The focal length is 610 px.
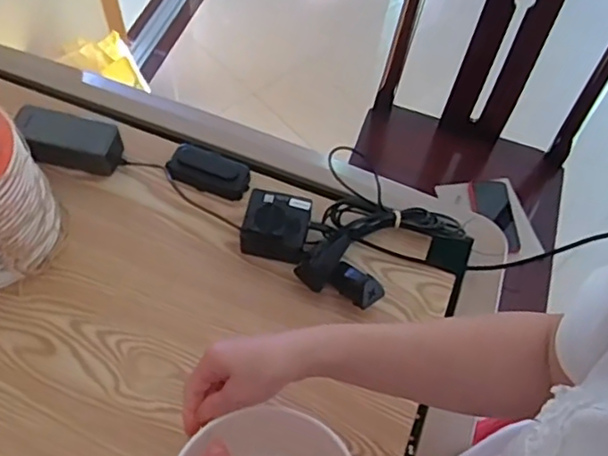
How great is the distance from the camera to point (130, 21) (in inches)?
91.29

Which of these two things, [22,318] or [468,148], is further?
[468,148]

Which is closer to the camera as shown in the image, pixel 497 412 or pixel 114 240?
pixel 497 412

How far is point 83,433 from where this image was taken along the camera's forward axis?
0.64m

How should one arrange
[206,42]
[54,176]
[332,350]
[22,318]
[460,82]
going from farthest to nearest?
[206,42]
[460,82]
[54,176]
[22,318]
[332,350]

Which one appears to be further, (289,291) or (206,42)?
(206,42)

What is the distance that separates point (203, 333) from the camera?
70.0 centimetres

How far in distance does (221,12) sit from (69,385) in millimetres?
1723

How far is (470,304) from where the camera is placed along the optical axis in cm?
80.0

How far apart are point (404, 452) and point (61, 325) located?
1.337ft

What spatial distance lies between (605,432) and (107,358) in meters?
0.53

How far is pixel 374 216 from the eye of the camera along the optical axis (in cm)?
76.3

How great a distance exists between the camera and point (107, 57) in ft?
4.18

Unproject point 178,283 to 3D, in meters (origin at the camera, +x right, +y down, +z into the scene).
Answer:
(-0.151, 0.067, 0.728)

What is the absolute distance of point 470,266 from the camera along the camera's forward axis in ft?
2.52

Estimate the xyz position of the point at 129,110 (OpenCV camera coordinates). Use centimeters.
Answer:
(-24.7, -16.6, 85.8)

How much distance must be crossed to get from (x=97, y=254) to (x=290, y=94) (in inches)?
58.12

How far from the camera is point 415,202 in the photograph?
81.3 centimetres

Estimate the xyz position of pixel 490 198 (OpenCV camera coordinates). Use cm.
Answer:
(38.4, -6.0, 125.0)

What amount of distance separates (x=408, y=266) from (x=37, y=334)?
1.446 feet

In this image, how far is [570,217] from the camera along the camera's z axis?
2.00m

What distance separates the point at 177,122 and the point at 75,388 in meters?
0.38

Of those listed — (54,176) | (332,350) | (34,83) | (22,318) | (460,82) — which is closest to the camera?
(332,350)
